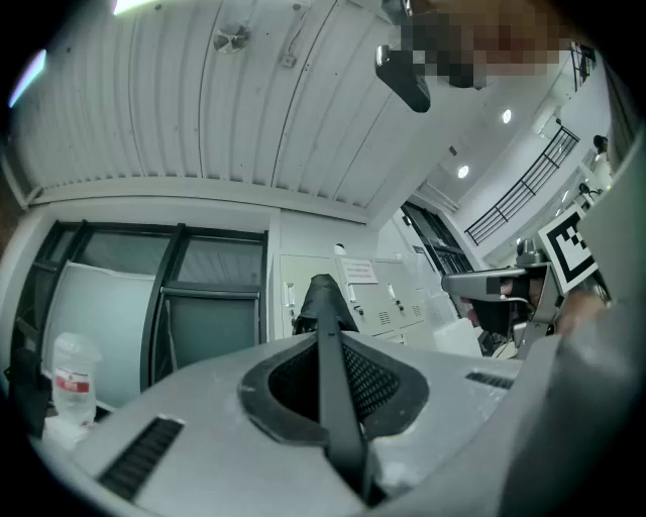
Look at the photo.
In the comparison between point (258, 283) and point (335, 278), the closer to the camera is point (335, 278).
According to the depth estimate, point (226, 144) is 1.01m from the camera.
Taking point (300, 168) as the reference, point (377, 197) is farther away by 0.38m.
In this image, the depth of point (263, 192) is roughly 1.39m.
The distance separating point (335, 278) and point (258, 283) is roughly 0.95m.
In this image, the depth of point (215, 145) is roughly 0.98m.
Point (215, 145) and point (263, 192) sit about 0.63m from each other.
